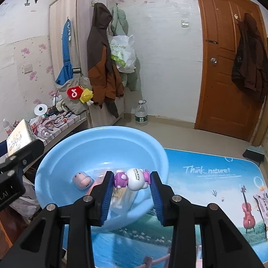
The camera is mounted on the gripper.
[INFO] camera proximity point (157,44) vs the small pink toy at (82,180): The small pink toy at (82,180)
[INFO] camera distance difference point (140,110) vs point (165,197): 1537 mm
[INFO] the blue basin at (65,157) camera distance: 270 mm
